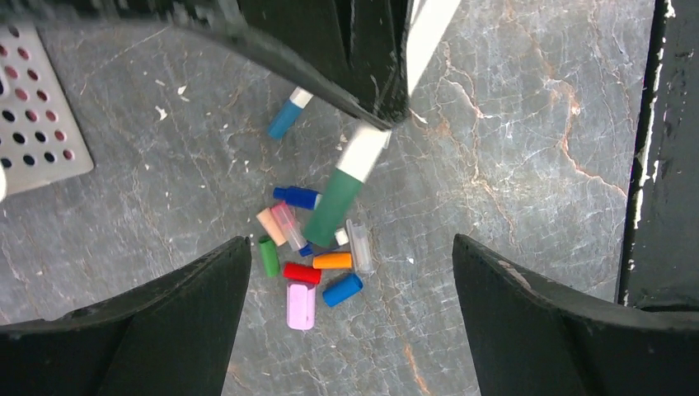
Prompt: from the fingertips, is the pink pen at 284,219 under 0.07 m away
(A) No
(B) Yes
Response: A

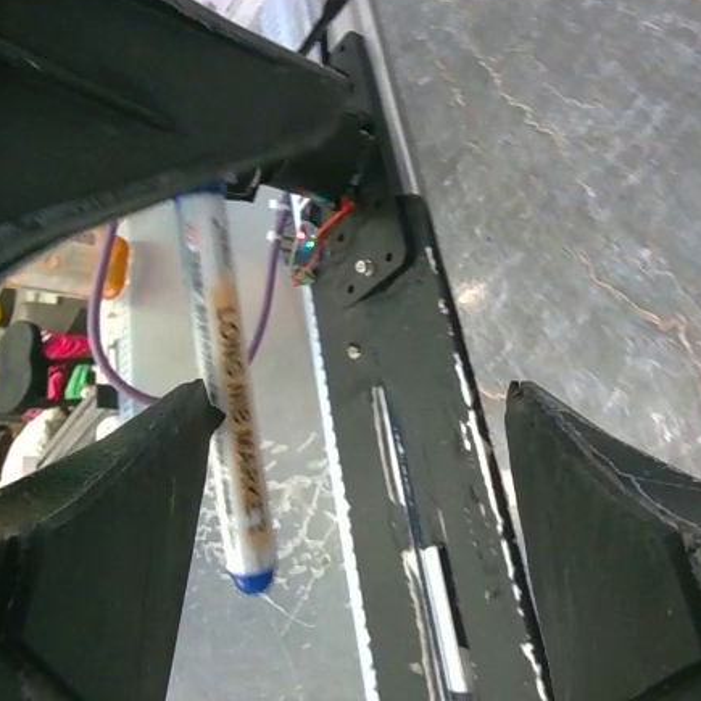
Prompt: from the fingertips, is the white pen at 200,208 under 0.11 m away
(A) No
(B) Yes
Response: B

